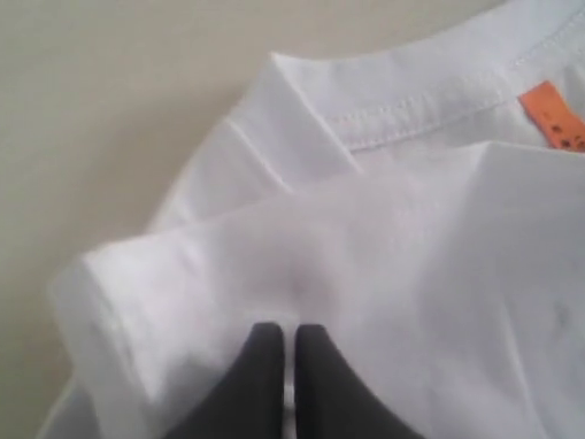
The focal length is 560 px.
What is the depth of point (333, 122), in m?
0.15
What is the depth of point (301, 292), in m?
0.14
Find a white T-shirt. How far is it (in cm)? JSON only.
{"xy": [316, 121], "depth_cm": 14.7}
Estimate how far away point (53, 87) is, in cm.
14.3
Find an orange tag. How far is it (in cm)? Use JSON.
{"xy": [567, 132], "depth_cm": 16.9}
